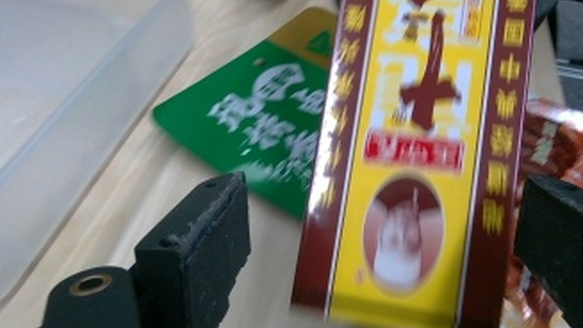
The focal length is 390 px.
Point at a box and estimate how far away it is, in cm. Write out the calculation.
Pixel: (405, 248)
Opposite edges: (323, 125), (518, 153)
Apparent size = √((518 - 323)² + (153 - 125)²) = 197 px
True size ≈ 5.5 cm
Depth = focal length · true size / apparent size = 390 · 5.5 / 197 = 10.9 cm
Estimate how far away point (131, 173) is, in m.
0.204
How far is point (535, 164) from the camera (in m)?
0.209
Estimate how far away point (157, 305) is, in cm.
6.6
